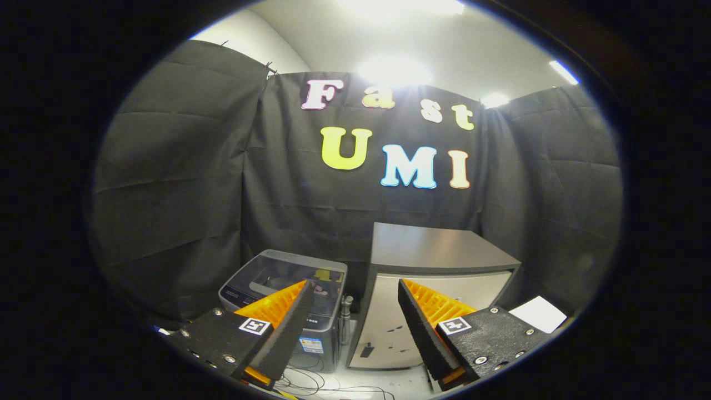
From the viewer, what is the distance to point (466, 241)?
48.3 centimetres

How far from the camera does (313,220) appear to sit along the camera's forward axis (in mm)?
1104

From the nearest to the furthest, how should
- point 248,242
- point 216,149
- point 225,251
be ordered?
point 216,149
point 225,251
point 248,242

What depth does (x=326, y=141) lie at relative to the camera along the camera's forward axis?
1.062 metres

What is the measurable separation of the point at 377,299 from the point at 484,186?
120.3 centimetres

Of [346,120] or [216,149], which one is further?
[346,120]

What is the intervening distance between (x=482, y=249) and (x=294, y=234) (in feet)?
3.325

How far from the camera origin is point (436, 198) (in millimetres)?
1113

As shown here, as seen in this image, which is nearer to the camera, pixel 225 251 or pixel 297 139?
pixel 225 251

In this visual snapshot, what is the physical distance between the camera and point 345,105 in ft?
3.421

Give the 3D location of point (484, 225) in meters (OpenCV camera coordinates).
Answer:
(0.864, 0.145, 1.045)

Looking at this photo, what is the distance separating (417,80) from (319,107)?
0.849 m

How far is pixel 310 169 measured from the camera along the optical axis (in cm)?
106.1

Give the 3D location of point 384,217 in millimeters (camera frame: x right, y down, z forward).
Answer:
(154, 71, 1132)

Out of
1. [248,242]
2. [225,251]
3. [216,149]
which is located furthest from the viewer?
[248,242]

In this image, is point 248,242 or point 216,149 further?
point 248,242

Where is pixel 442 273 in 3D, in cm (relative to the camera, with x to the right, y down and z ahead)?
(17.3, 15.7, 32.9)

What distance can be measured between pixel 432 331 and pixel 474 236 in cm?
59.5

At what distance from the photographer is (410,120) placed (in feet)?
3.543

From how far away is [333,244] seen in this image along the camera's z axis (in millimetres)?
1126

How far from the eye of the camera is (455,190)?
110.7 centimetres

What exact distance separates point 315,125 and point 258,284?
1.056m

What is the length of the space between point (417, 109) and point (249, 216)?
1395mm
